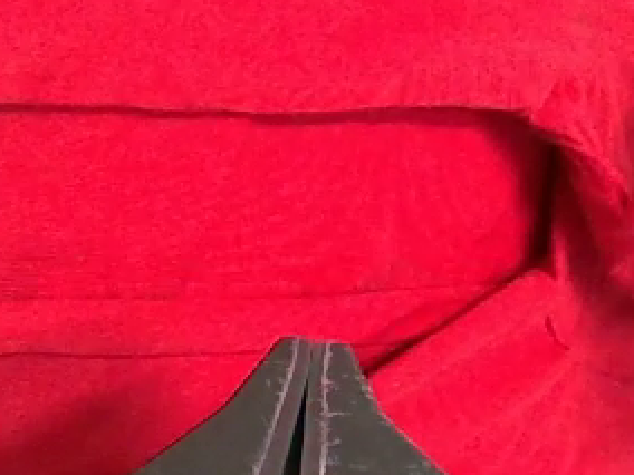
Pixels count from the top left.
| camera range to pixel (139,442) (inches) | 7.5 |
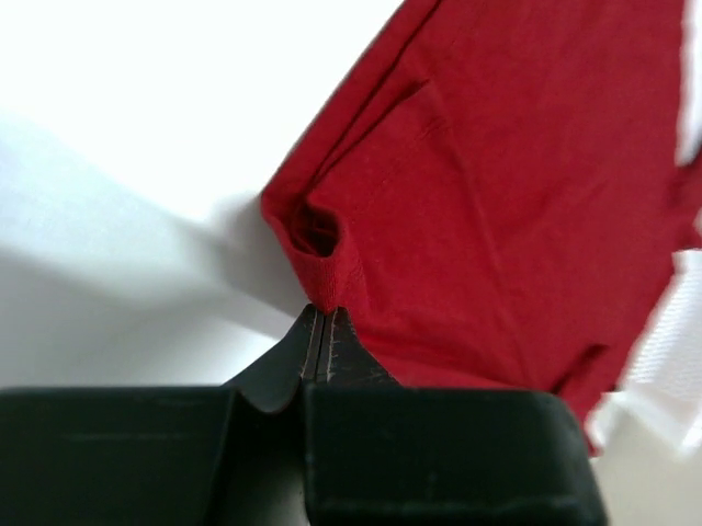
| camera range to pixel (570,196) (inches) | 11.7 |
